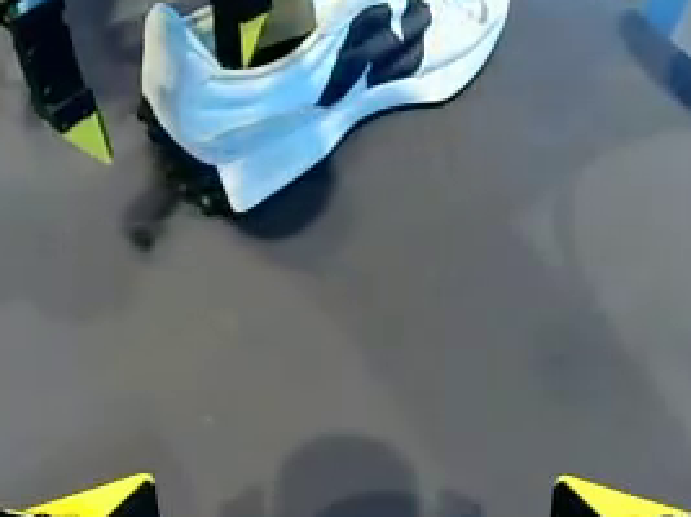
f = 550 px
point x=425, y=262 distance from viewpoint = 30 centimeters.
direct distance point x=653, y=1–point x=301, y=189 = 67 centimeters.
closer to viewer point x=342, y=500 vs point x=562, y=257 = Point x=342, y=500.
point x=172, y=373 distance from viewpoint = 28 centimeters.
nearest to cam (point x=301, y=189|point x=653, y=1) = Point x=301, y=189.
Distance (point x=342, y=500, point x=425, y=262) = 14 centimeters.
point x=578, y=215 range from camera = 31 centimeters.
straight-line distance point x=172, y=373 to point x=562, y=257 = 23 centimeters.
